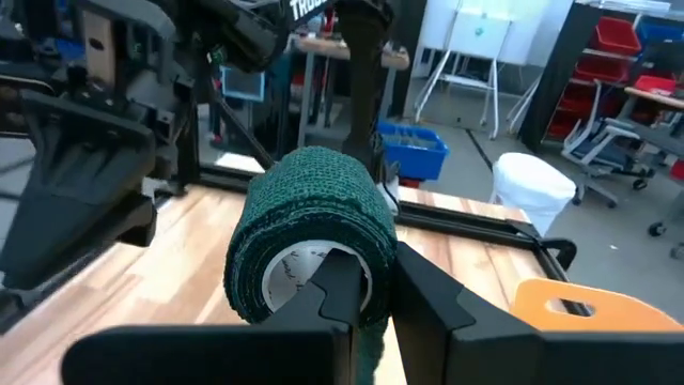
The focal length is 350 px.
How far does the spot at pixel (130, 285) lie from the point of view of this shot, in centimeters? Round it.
~46 cm
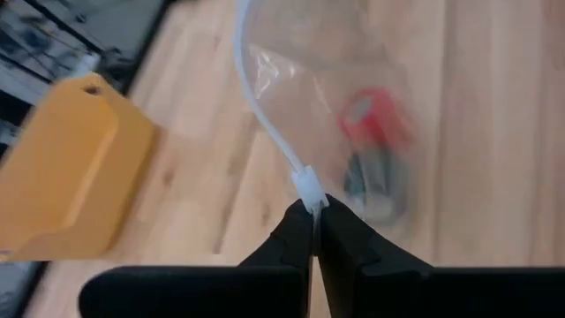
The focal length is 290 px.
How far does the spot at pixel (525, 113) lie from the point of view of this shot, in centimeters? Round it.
~25 cm
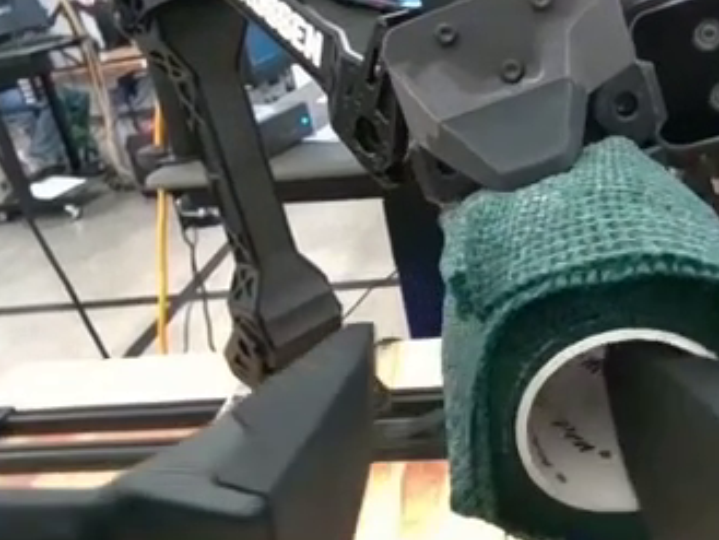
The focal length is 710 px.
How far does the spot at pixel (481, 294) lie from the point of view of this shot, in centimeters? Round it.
~10 cm
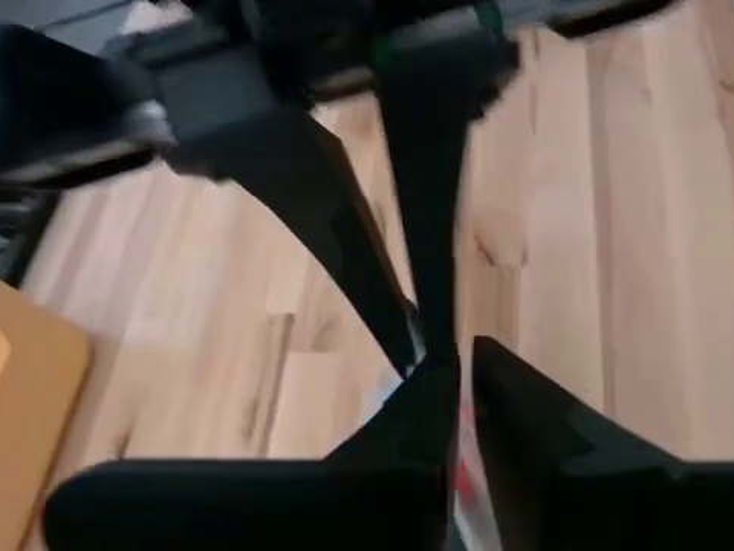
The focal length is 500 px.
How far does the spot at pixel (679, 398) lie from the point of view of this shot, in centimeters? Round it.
~26 cm
